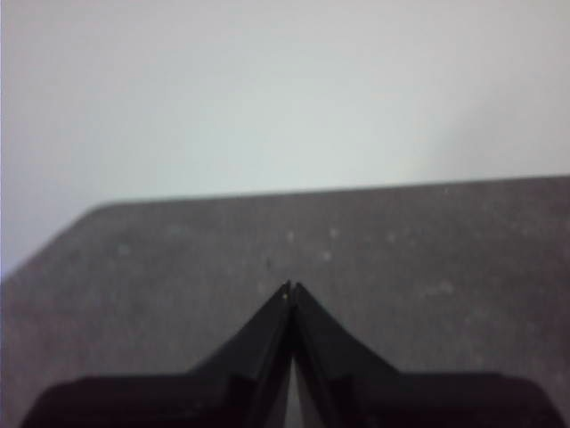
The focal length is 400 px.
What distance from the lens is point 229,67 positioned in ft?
2.285

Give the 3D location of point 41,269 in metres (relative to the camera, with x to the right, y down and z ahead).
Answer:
(-0.338, 0.074, 0.549)

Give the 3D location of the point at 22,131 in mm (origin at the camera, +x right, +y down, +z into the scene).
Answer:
(-485, -150, 732)

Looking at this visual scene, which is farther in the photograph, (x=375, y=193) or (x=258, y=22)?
(x=375, y=193)

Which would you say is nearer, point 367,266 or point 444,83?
point 367,266

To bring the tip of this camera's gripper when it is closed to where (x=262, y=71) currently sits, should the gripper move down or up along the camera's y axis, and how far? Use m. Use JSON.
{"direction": "up", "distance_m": 0.274}

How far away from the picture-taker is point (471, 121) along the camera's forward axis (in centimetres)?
73.3

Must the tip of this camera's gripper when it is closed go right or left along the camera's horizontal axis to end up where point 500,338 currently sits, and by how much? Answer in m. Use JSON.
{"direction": "right", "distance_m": 0.190}

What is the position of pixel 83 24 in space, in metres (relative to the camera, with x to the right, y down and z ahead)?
(-0.344, -0.314, 0.670)

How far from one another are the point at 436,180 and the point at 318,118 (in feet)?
0.845

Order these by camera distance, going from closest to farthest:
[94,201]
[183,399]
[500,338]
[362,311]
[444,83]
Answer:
[183,399] < [500,338] < [362,311] < [444,83] < [94,201]

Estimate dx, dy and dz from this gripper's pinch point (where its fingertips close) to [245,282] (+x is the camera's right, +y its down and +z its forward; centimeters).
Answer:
(-5.6, 5.4, 35.3)

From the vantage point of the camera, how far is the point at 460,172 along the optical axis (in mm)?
769

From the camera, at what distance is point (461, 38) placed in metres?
0.683

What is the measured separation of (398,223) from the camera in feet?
2.029

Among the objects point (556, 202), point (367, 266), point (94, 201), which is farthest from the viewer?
point (94, 201)

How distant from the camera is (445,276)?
18.63 inches

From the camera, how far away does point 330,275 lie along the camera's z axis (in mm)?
490

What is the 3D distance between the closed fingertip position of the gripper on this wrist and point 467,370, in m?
0.270

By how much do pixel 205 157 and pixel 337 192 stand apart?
256 mm

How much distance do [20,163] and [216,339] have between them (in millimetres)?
599

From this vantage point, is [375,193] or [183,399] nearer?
[183,399]

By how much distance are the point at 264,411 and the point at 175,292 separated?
16.36 inches

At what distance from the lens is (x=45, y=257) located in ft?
1.913

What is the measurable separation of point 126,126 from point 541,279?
2.229 feet

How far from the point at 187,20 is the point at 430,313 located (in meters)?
0.584

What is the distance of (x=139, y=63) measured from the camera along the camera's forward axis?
0.693 meters
